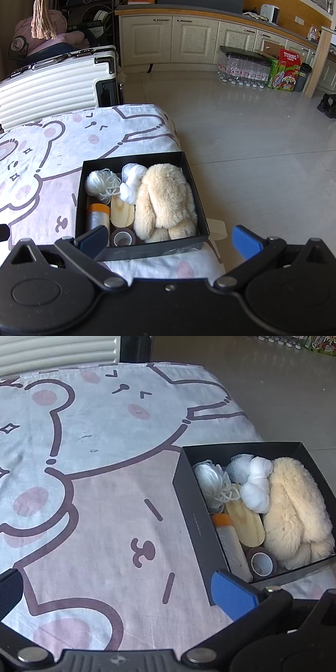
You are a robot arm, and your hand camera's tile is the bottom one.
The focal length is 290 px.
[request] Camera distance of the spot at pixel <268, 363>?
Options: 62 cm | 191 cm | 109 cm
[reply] 109 cm
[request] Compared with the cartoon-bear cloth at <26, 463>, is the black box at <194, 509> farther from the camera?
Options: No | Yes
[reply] No
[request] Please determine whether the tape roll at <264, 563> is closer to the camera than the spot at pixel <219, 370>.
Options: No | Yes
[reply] Yes
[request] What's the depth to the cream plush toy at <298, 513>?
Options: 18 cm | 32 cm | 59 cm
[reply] 32 cm
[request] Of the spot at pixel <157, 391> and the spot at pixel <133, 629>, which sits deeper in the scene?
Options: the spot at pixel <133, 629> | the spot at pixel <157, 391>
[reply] the spot at pixel <157, 391>
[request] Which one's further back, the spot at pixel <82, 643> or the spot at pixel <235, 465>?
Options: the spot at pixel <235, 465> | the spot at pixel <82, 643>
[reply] the spot at pixel <235, 465>
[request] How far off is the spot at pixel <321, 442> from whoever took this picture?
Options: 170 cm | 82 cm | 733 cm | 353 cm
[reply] 82 cm
